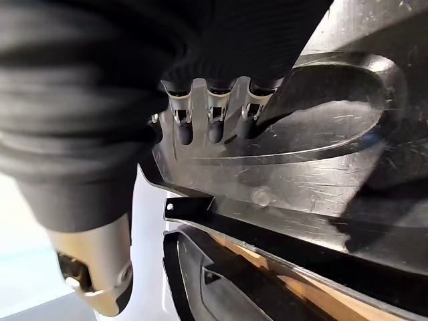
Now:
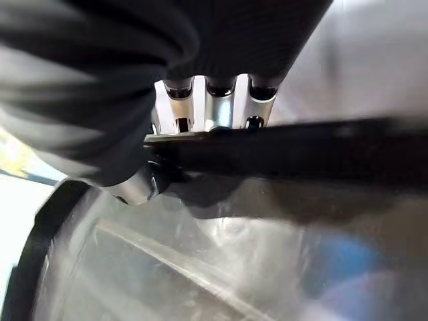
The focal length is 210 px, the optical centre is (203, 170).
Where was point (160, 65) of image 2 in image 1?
on the gripper
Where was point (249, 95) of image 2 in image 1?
on the gripper
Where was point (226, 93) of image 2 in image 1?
on the gripper
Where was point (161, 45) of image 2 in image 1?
on the gripper
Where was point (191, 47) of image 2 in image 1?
on the gripper
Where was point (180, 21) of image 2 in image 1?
on the gripper
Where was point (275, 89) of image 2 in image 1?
on the gripper
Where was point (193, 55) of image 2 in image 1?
on the gripper
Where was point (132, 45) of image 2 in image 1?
on the gripper
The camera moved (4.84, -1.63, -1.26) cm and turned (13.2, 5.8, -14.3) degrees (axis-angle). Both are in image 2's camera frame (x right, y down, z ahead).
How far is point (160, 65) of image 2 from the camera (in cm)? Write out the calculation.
Match in image 1: it moves with the camera, so can't triangulate
Depth ~ 5.5 cm
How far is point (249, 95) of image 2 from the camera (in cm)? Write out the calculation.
Match in image 1: it moves with the camera, so can't triangulate
Depth ~ 10.6 cm
